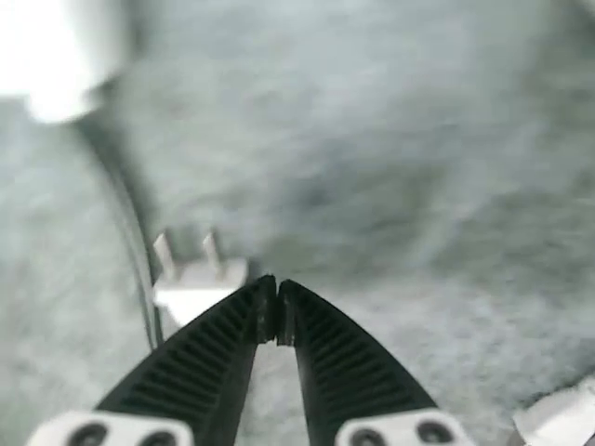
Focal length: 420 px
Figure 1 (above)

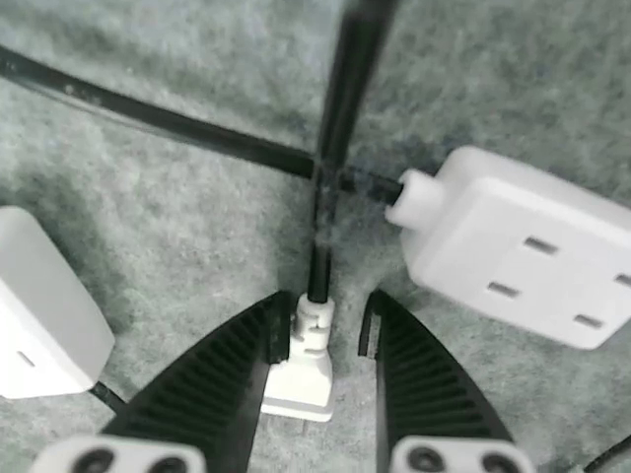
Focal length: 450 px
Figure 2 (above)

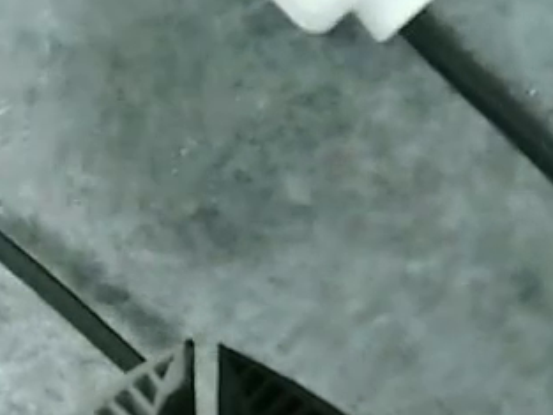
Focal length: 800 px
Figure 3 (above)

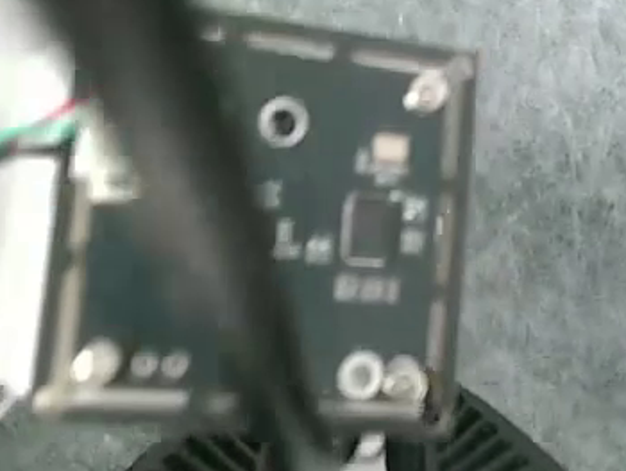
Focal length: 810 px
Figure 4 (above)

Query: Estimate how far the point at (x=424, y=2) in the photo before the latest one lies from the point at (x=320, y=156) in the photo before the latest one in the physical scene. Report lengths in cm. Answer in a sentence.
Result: The real-world distance between the point at (x=320, y=156) in the photo before the latest one and the point at (x=424, y=2) in the photo before the latest one is approximately 2.8 centimetres.
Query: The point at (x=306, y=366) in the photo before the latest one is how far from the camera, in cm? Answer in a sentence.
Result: The camera depth at the point at (x=306, y=366) in the photo before the latest one is 13.8 centimetres.
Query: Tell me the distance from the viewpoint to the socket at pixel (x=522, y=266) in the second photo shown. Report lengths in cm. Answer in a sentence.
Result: The distance between the lens and the socket at pixel (x=522, y=266) in the second photo shown is 9.2 centimetres.
